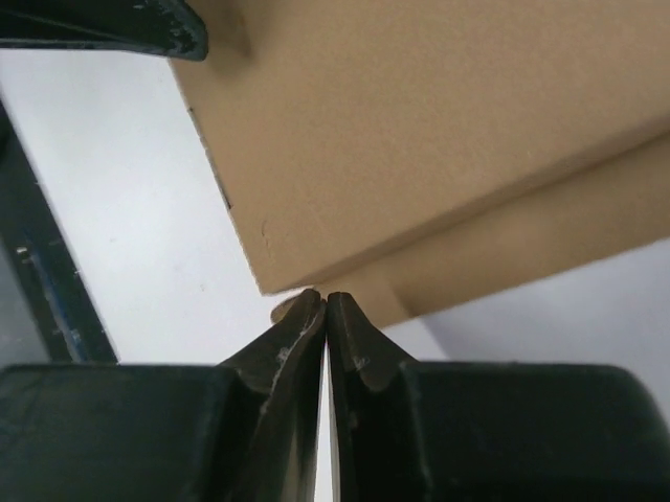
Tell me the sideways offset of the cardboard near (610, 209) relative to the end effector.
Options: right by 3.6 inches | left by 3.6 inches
right by 3.6 inches
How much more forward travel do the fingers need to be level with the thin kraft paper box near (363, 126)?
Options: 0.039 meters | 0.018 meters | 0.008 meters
0.039 meters
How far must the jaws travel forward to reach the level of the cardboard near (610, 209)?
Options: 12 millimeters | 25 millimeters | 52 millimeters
12 millimeters
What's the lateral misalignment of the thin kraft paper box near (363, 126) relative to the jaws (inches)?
right by 0.5 inches
